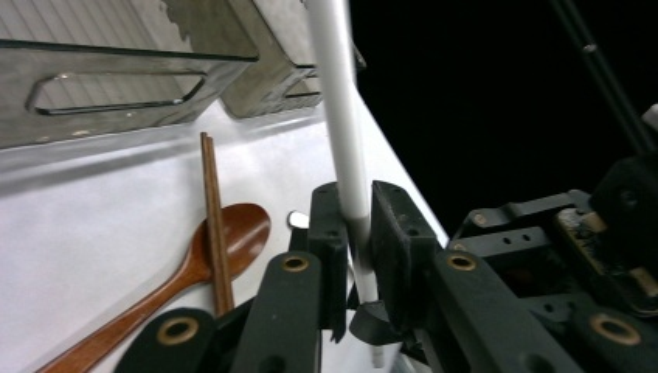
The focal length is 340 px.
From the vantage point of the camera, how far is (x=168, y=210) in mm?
207

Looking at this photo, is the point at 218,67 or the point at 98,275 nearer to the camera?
the point at 98,275

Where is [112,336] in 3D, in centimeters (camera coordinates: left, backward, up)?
(9.8, -15.2, -6.8)

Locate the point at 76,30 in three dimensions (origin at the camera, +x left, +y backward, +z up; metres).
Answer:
(0.159, -0.211, 0.099)

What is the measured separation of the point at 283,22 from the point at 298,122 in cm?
13.3

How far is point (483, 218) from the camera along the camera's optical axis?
0.150 metres

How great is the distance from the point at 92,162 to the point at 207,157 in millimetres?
64

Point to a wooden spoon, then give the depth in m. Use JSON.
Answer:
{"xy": [225, 240], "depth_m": 0.208}

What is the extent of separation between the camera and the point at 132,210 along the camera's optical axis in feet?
0.627

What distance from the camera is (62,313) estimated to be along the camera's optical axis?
0.486ft

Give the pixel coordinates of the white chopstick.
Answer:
[342,117]

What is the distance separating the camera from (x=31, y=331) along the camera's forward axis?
0.455 ft

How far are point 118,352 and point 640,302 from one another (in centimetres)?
21.8

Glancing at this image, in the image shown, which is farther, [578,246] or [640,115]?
[640,115]

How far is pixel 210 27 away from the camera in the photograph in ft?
0.743

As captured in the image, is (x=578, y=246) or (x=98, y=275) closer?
(x=578, y=246)

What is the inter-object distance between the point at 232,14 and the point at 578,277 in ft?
0.773

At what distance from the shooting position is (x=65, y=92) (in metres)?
0.185

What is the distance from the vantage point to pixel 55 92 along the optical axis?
179 millimetres
